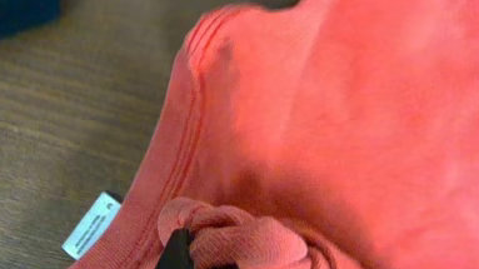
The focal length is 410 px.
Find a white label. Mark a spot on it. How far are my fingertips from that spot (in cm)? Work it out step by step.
Where the fingertips would meet: at (196, 249), depth ≈ 9.5 cm
White label: at (90, 227), depth ≈ 20.2 cm
Forward = object depth - fingertip depth = 20.2 - 9.5 = 10.7 cm
Right of the fingertips ≈ -5.4 cm
Down from the fingertips ≈ 2.7 cm
Straight-line distance = sqrt(forward^2 + right^2 + down^2) = sqrt(10.7^2 + (-5.4)^2 + 2.7^2) = 12.3 cm
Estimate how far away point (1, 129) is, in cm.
20.9
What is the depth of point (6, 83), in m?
0.213
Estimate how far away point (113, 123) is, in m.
0.213
